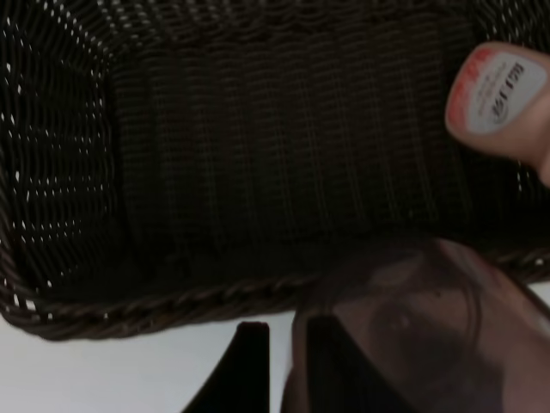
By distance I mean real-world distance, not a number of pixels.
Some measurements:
[INFO] point-to-point distance the spot at <437, 159>–the spot at <352, 38>: 8.8 centimetres
[INFO] the spot at <415, 81> distance to camera: 30.9 centimetres
[INFO] more distant of the spot at <269, 293> / the spot at <437, 159>: the spot at <437, 159>
[INFO] the spot at <415, 81> / the spot at <143, 366> distance: 23.1 centimetres
[INFO] camera-nearest of the spot at <143, 366> and the spot at <14, 24>: the spot at <14, 24>
[INFO] the spot at <419, 39> depth: 31.1 centimetres
[INFO] lens-to-spot at <352, 38> distance: 31.4 centimetres
[INFO] true distance the spot at <14, 24> to the spot at <419, 39>: 21.8 centimetres
